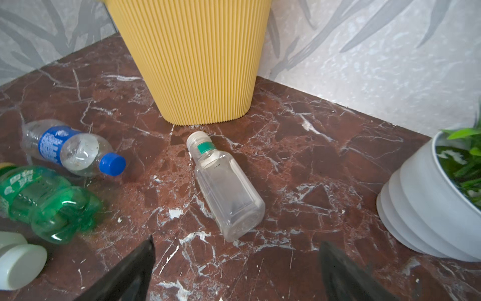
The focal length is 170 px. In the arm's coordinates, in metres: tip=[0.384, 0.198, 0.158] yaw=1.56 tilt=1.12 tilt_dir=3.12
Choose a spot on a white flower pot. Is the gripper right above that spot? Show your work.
White flower pot: at (428, 215)
Going straight down, the gripper lands at: (231, 272)
Error right in the image ≈ 0.208 m
Error up in the image ≈ 0.039 m
Image right, in the arm's axes = (cos(yaw), sin(yaw)) = (cos(1.56), sin(1.56)) = (0.011, 1.000)
Image up, in the arm's axes = (-sin(yaw), cos(yaw)) = (-1.000, 0.011)
Move = error right × image right + error up × image up = 0.208 × (0.011, 1.000) + 0.039 × (-1.000, 0.011) = (-0.037, 0.208) m
New position = tip + move = (0.384, 0.198) + (-0.037, 0.208) = (0.347, 0.406) m
Length of the move = √((-0.037)² + 0.208²) = 0.211 m
Lined up (within 0.02 m)? 0.211 ≥ 0.02, so no
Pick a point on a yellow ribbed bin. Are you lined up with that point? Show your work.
Yellow ribbed bin: at (194, 42)
Going straight down, the gripper lands at: (231, 272)
Error right in the image ≈ -0.047 m
Error up in the image ≈ 0.220 m
Image right, in the arm's axes = (cos(yaw), sin(yaw)) = (cos(1.56), sin(1.56)) = (0.011, 1.000)
Image up, in the arm's axes = (-sin(yaw), cos(yaw)) = (-1.000, 0.011)
Move = error right × image right + error up × image up = -0.047 × (0.011, 1.000) + 0.220 × (-1.000, 0.011) = (-0.221, -0.045) m
New position = tip + move = (0.384, 0.198) + (-0.221, -0.045) = (0.163, 0.153) m
Length of the move = √((-0.221)² + (-0.045)²) = 0.226 m
Lined up (within 0.02 m)? 0.226 ≥ 0.02, so no
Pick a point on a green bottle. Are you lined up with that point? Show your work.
Green bottle: at (40, 200)
Going straight down, the gripper lands at: (231, 272)
Error right in the image ≈ -0.219 m
Error up in the image ≈ 0.063 m
Image right, in the arm's axes = (cos(yaw), sin(yaw)) = (cos(1.56), sin(1.56)) = (0.011, 1.000)
Image up, in the arm's axes = (-sin(yaw), cos(yaw)) = (-1.000, 0.011)
Move = error right × image right + error up × image up = -0.219 × (0.011, 1.000) + 0.063 × (-1.000, 0.011) = (-0.065, -0.218) m
New position = tip + move = (0.384, 0.198) + (-0.065, -0.218) = (0.319, -0.020) m
Length of the move = √((-0.065)² + (-0.218)²) = 0.227 m
Lined up (within 0.02 m)? 0.227 ≥ 0.02, so no
